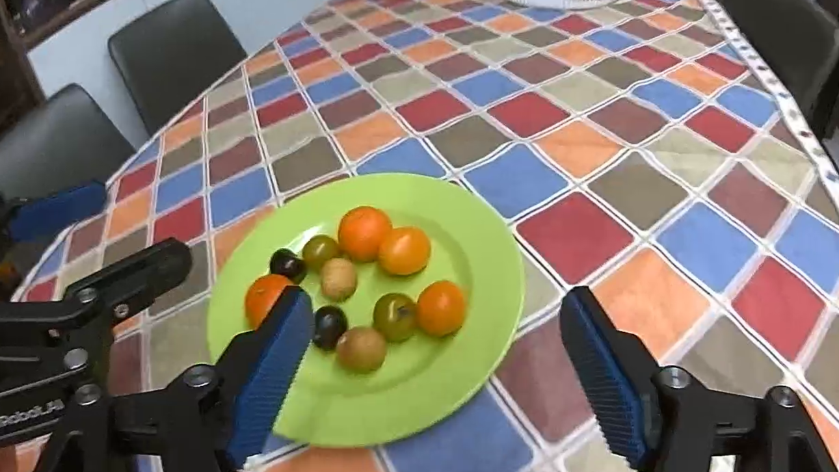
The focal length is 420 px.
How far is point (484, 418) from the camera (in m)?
0.204
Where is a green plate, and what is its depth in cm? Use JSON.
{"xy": [424, 379], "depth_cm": 21.5}
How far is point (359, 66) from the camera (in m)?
0.591
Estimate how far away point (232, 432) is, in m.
0.065
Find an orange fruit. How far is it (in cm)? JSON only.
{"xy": [405, 249], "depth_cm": 27.5}
